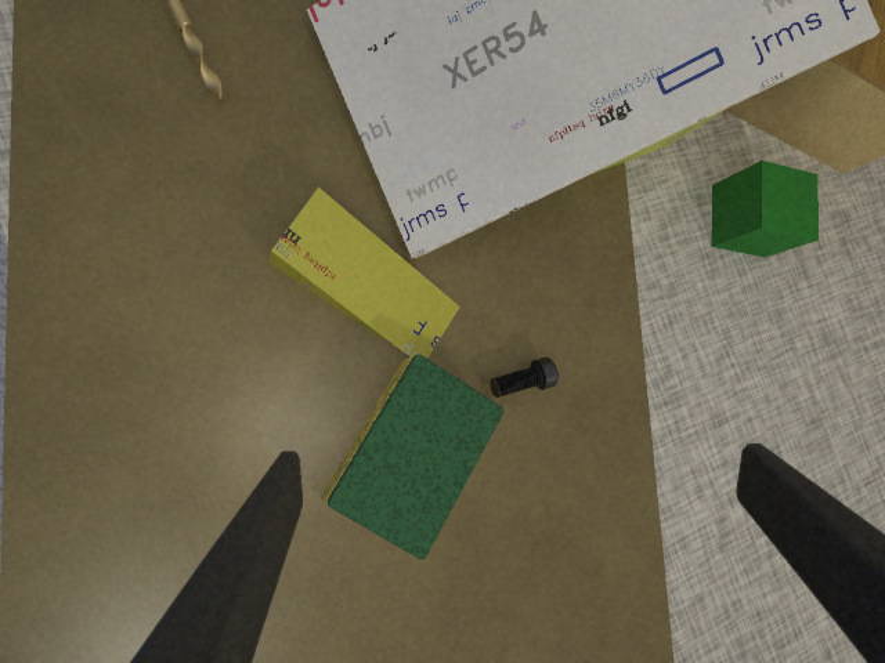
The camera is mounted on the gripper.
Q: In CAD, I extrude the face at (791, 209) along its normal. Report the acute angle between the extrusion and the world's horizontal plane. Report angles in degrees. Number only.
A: 90
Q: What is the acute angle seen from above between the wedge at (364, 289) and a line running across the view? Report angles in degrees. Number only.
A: 32
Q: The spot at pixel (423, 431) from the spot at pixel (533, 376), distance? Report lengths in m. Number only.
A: 0.079
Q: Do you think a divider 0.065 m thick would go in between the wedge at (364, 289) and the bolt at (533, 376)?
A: Nope.
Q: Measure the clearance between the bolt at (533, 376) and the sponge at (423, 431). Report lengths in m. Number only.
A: 0.008
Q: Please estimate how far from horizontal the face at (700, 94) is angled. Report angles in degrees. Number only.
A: 41
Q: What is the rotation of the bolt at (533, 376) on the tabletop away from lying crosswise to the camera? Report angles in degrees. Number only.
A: 17
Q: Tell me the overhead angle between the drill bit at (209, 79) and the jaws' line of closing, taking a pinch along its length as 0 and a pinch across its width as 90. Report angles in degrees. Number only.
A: 64
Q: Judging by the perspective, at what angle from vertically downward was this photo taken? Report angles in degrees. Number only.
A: 19
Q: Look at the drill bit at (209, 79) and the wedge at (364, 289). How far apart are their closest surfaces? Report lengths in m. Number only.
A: 0.072
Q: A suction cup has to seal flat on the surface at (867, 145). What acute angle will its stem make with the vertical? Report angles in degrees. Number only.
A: 90
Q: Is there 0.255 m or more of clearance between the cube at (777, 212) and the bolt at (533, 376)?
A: Nope.
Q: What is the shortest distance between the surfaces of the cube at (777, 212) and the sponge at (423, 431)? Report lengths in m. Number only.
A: 0.205
